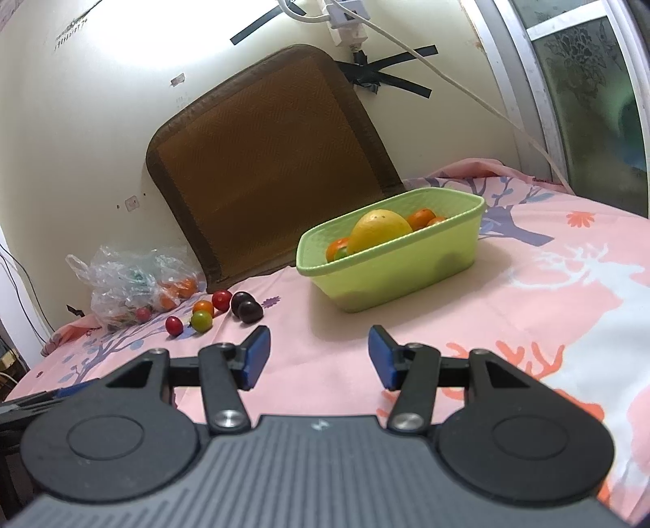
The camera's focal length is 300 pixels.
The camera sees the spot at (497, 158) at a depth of 48.6 centimetres.
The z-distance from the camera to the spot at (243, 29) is 42.3 centimetres.
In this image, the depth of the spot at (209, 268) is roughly 56.4 centimetres.
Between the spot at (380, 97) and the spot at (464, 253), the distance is 35.8 centimetres.
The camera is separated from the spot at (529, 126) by 42.3 centimetres.
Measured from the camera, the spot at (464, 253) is 23.6 centimetres away.
